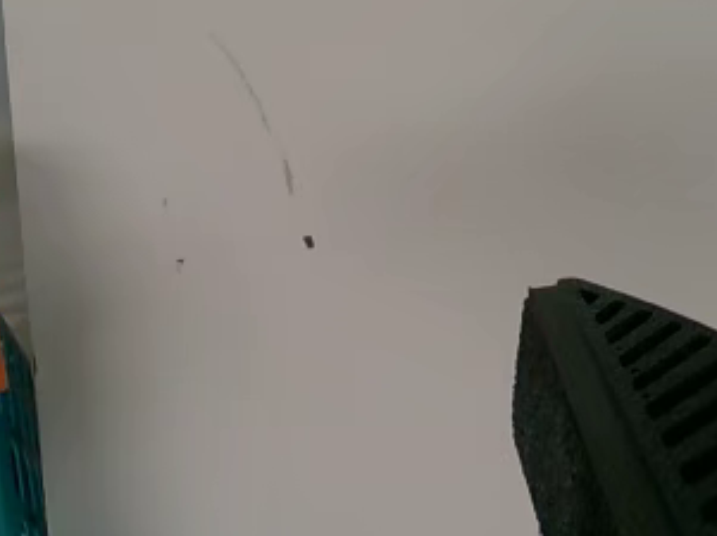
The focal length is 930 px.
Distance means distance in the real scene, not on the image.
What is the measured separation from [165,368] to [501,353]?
140 mm

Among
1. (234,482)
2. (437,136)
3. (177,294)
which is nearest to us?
(234,482)

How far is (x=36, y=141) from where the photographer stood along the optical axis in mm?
442

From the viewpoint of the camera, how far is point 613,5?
0.46 meters

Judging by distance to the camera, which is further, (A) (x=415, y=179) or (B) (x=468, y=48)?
(B) (x=468, y=48)

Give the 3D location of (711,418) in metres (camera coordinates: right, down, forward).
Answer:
(0.035, 0.015, 0.095)

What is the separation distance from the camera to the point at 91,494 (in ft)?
1.22

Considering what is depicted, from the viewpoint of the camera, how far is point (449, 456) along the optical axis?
1.223 ft

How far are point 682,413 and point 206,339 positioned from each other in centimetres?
31.8

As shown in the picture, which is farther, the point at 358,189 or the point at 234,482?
the point at 358,189

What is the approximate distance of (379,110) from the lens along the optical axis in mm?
442

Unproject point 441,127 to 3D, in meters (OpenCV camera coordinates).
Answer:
(0.039, -0.066, 0.437)

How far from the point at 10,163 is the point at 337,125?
271mm

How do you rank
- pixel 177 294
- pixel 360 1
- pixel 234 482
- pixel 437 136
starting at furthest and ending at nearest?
pixel 360 1 > pixel 437 136 > pixel 177 294 > pixel 234 482

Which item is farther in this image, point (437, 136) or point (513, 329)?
point (437, 136)

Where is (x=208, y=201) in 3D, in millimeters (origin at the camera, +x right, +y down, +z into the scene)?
(-70, -31, 425)

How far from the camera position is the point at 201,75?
1.492 ft

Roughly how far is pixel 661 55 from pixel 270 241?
20.8 centimetres

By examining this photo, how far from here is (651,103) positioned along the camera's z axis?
1.437ft

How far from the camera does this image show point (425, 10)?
18.36 inches

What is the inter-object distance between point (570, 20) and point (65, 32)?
257 mm

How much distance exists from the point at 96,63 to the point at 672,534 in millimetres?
430

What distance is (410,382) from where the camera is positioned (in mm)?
386
